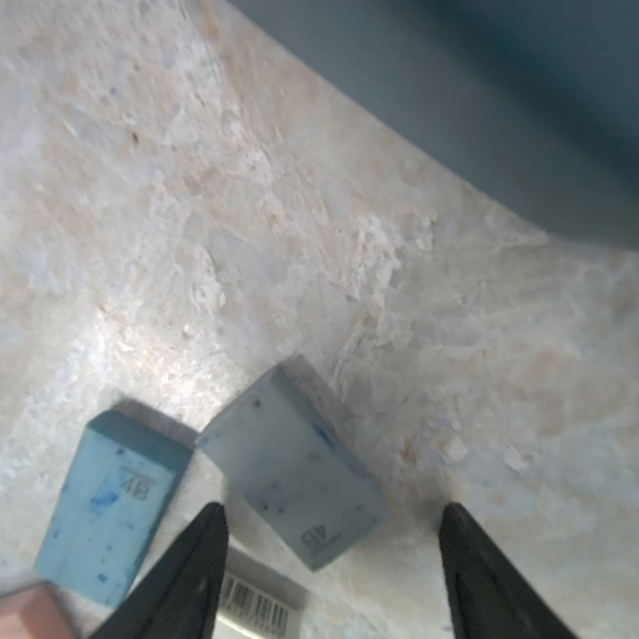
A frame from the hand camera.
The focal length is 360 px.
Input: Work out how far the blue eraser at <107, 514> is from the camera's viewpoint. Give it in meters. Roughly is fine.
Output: The blue eraser at <107, 514> sits about 0.09 m away.
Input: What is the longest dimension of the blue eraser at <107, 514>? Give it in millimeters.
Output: That's around 47 mm.
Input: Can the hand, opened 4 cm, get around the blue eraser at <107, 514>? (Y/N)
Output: Y
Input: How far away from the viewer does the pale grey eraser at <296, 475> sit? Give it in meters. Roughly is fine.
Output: Roughly 0.09 m.
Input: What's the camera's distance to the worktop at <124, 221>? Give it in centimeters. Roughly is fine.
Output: The camera is 9 cm from the worktop at <124, 221>.
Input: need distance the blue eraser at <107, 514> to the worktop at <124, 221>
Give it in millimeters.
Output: Somewhere around 68 mm.
